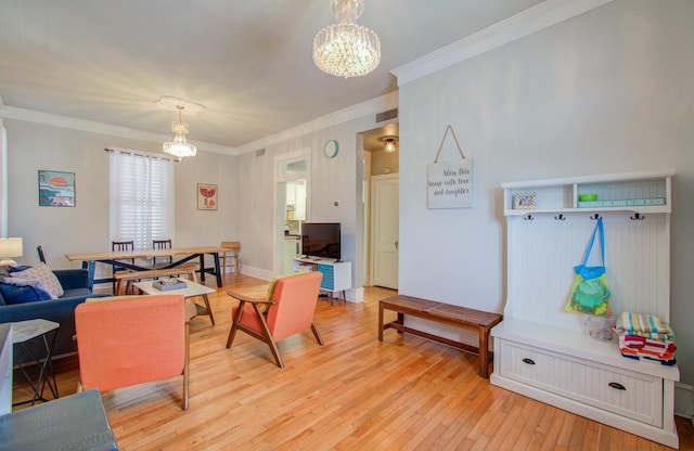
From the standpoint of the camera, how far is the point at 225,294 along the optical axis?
528 cm

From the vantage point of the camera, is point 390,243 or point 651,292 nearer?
point 651,292

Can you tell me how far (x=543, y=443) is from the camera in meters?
1.81

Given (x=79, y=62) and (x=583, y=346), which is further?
(x=79, y=62)

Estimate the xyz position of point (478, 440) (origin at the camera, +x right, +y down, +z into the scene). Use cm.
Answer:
(79, 129, 184)

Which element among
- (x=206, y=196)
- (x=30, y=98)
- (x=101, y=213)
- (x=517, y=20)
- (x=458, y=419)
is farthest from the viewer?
(x=206, y=196)

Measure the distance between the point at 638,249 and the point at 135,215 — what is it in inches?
288

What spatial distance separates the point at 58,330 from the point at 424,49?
4.15 metres

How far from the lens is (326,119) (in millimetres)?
5191

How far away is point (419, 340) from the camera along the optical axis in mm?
3330

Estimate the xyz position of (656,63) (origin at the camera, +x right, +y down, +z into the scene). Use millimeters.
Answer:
(2141, -1121, 2125)

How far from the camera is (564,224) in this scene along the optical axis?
2.47 metres

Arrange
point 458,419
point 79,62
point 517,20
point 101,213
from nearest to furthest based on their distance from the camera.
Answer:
1. point 458,419
2. point 517,20
3. point 79,62
4. point 101,213

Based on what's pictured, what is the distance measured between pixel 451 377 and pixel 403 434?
85 cm

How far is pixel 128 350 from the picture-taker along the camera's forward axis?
1978 mm

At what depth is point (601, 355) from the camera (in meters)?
2.01

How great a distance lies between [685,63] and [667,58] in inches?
4.2

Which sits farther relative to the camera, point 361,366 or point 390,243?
point 390,243

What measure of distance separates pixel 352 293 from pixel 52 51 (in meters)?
4.58

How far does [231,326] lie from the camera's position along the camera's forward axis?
11.2 feet

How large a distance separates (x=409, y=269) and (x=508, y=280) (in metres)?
1.09

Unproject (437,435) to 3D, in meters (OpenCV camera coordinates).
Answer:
(0.56, 1.29, 1.89)

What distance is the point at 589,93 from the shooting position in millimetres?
2371
